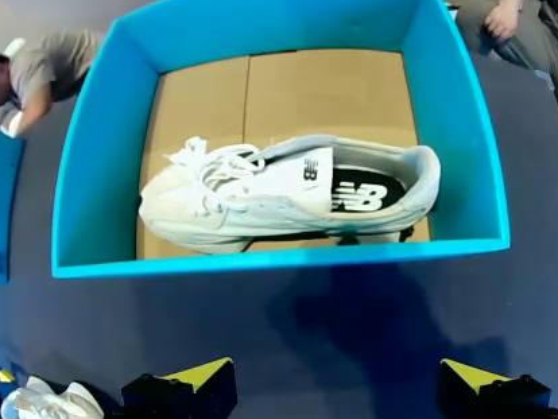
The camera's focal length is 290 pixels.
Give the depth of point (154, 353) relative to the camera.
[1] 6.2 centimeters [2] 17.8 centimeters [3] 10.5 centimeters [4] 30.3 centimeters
[4] 30.3 centimeters

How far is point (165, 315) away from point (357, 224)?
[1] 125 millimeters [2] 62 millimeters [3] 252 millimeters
[3] 252 millimeters

